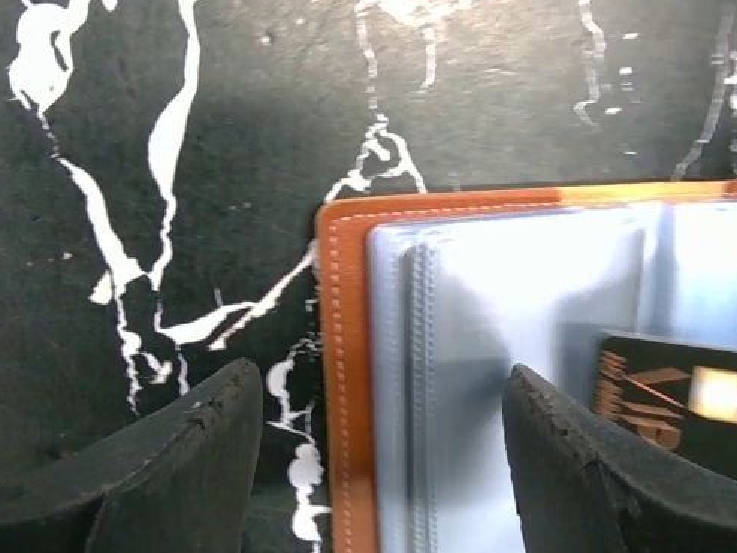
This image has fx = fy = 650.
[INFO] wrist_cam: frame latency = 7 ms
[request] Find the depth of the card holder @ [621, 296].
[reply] 15.0 cm
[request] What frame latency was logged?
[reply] The logged frame latency was 7 ms.
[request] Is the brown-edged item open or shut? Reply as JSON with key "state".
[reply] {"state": "open"}
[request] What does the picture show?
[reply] Two dark gripper fingers are over a brown-edged holder with clear plastic sleeves and a dark card, on a black surface with white marble-like veins.
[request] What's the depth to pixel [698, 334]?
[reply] 15.7 cm
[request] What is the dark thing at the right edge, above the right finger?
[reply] A dark card with gold-toned markings
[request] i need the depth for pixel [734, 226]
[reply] 15.2 cm
